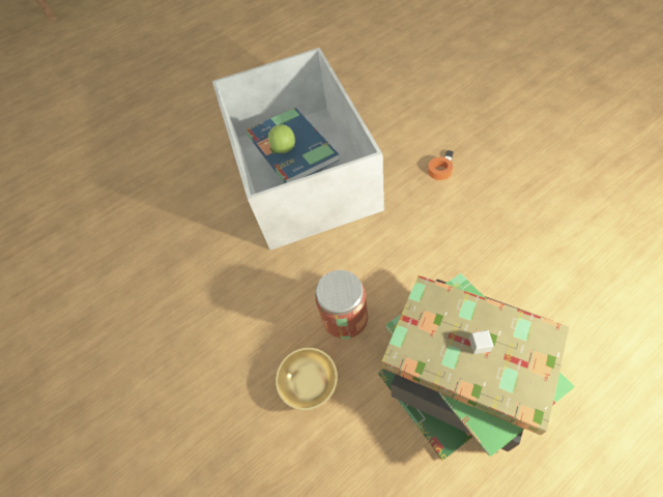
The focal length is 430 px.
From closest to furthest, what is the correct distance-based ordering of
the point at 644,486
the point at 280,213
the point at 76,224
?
the point at 644,486, the point at 280,213, the point at 76,224

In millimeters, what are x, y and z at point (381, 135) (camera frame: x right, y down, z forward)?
(124, -280, 1060)

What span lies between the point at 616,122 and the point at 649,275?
1.338 ft

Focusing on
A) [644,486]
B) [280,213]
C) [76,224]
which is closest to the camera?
[644,486]

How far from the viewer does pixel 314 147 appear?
0.964 metres

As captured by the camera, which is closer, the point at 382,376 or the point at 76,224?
the point at 382,376

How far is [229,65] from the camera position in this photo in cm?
130.1

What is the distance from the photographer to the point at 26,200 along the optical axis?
1086mm

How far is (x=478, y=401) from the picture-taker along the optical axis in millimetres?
580

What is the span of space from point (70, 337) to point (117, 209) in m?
0.322

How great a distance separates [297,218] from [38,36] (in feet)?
4.556

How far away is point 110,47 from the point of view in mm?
1445

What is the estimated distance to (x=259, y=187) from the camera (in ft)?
3.312

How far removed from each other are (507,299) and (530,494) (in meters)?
0.312

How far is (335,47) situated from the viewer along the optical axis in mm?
1288

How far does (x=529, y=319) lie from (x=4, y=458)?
90.1 cm

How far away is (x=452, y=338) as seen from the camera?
24.85 inches

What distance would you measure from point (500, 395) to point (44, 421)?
774mm

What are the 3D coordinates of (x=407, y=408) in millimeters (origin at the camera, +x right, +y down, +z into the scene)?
(123, 259, 695)

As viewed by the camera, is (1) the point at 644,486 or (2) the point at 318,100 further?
(2) the point at 318,100

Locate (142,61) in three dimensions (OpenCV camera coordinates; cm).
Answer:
(-60.4, -59.7, 137.2)

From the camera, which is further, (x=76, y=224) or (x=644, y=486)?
(x=76, y=224)

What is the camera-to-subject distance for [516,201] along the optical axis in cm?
90.4
